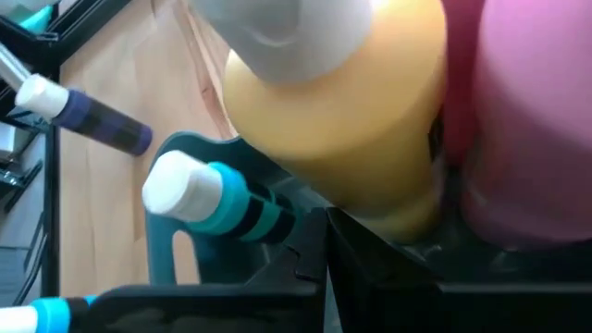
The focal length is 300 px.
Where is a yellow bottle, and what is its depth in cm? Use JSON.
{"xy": [334, 80], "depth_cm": 5.7}
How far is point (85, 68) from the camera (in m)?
0.415
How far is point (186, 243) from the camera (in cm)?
23.8
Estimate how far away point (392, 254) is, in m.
0.069
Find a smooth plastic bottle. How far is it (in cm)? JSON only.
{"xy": [529, 175], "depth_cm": 6.2}
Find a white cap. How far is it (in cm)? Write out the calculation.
Location: (181, 190)
Endpoints: (149, 174), (217, 206)
Apparent span = sqrt((217 - 149)^2 + (206 - 174)^2) = 75 px
Real span ≈ 3.1 cm
Distance from the camera = focal length * real span / apparent span = 300 * 3.1 / 75 = 12.4 cm
